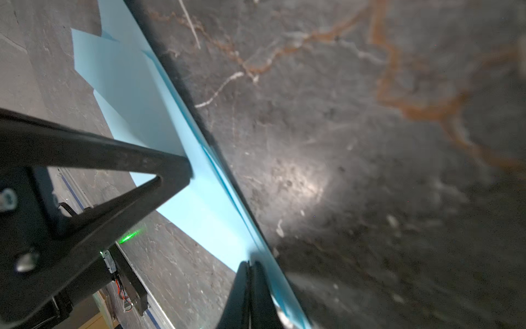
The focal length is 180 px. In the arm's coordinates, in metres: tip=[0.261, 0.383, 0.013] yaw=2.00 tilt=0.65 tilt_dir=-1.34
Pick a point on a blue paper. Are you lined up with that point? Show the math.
Blue paper: at (214, 206)
Spot straight below the gripper: (253, 265)
Offset right in the image ≈ -0.025 m
Offset up in the image ≈ 0.026 m
Image right, in the arm's axes = (cos(yaw), sin(yaw)) = (cos(2.00), sin(2.00)) = (-0.416, 0.909)
Image up, in the arm's axes = (-sin(yaw), cos(yaw)) = (-0.909, -0.416)
Move = offset right · image right + offset up · image up = -0.025 · (-0.416, 0.909) + 0.026 · (-0.909, -0.416) = (-0.013, -0.034) m
Target = tip + move = (0.261, 0.383) + (-0.013, -0.034) = (0.248, 0.349) m
Distance to move = √((-0.013)² + (-0.034)²) = 0.036 m
Lined up (within 0.02 m)? 0.036 ≥ 0.02, so no
